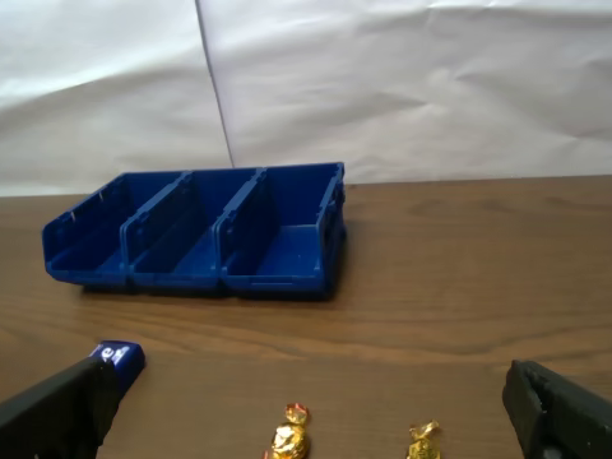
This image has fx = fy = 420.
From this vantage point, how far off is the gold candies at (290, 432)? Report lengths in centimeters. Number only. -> 26.1
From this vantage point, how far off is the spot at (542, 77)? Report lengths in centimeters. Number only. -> 48.8
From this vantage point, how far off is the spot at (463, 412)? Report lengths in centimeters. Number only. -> 27.0
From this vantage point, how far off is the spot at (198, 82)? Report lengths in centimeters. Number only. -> 58.3
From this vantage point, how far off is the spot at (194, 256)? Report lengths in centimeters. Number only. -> 49.0
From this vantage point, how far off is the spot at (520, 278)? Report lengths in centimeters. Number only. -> 38.0
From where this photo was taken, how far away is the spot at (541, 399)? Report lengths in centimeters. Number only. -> 8.4
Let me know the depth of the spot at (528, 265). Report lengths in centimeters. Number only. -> 39.3
